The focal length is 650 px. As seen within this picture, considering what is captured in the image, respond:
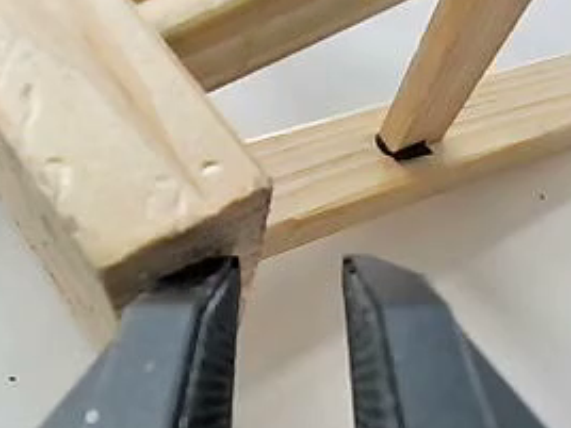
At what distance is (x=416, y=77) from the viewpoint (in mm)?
186

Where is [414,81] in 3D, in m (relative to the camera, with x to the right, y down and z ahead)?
(0.037, -0.038, 0.188)

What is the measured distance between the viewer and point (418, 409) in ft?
0.207

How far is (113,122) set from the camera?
0.088 m

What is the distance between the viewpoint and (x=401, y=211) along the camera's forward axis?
21.8 centimetres

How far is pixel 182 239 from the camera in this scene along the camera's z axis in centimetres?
8.5

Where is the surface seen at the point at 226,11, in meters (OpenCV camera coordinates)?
(-0.009, -0.030, 0.099)

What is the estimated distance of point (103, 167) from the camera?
85mm

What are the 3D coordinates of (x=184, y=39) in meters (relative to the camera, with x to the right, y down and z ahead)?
(-0.015, -0.026, 0.099)

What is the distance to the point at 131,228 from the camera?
83 millimetres

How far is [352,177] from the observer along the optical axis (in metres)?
0.205

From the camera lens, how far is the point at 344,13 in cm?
10.5
